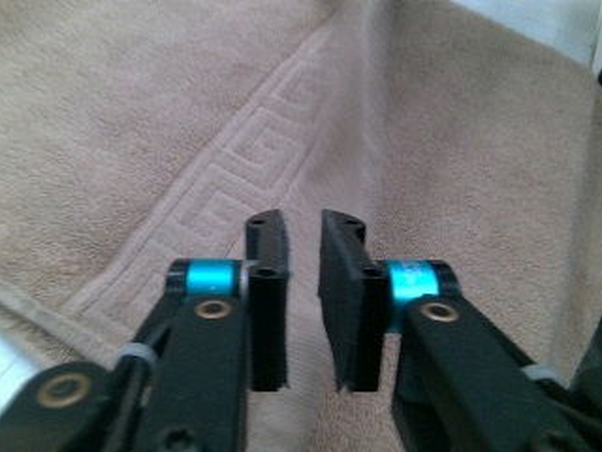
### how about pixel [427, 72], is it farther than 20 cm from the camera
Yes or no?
Yes.

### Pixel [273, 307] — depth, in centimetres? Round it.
8 cm.

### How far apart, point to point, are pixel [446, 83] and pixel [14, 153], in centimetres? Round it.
25 cm.

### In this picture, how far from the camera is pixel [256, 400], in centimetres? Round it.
15 cm.

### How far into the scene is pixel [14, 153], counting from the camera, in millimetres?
179 mm.

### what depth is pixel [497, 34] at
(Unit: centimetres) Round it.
32 cm.

